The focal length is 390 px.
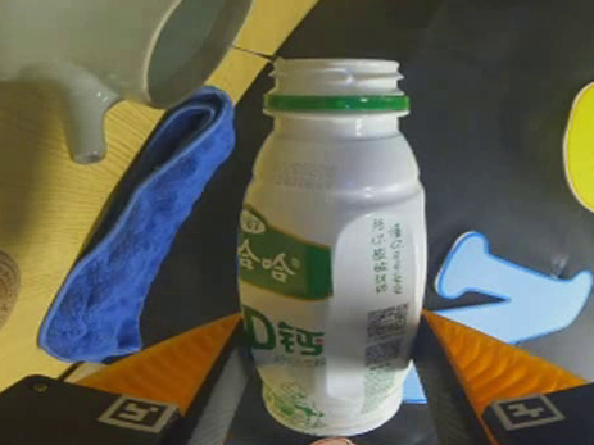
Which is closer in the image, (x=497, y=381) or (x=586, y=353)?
(x=497, y=381)

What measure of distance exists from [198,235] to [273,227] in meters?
0.37

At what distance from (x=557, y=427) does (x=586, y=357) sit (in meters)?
0.67

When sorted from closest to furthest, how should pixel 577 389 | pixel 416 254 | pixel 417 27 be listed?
1. pixel 577 389
2. pixel 416 254
3. pixel 417 27

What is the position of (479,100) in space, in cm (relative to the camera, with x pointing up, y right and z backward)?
(18.0, 24.3, -45.1)

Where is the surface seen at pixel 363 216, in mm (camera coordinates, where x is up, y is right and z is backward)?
(2, 17, -96)

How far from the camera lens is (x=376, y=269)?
103 mm

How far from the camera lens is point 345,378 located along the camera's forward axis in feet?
0.39

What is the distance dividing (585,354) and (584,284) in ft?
0.55

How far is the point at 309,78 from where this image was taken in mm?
92

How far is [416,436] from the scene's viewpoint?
1.612 feet

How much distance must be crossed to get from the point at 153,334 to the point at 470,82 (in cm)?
55.4

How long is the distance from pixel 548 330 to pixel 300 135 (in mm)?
597

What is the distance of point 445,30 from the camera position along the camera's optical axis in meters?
0.44

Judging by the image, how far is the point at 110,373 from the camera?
3.80 inches

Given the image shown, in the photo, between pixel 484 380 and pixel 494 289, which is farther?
pixel 494 289

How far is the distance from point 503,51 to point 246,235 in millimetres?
519

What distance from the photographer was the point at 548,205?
46.3 centimetres

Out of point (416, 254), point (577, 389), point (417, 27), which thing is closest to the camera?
point (577, 389)

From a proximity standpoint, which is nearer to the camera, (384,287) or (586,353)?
(384,287)

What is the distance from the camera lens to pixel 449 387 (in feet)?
0.31

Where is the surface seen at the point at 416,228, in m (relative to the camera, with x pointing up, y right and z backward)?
(-0.002, 0.033, -0.106)

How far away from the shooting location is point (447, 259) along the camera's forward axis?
1.570 feet
